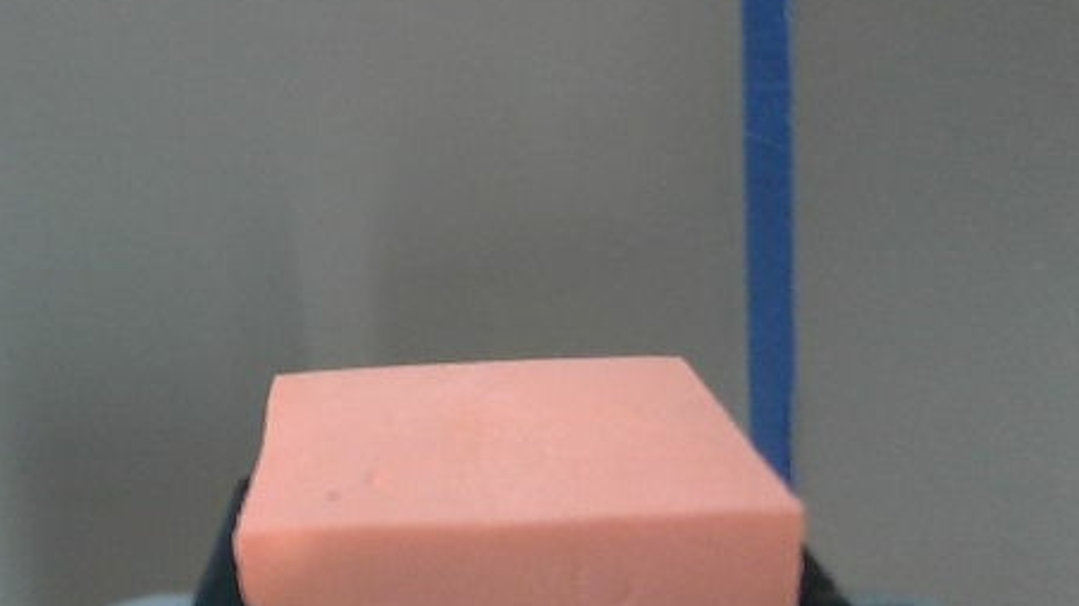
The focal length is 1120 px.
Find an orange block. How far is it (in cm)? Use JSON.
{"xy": [519, 569], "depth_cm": 11.9}
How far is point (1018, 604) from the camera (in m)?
0.240
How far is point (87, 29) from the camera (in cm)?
22.1
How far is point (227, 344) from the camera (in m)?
0.229
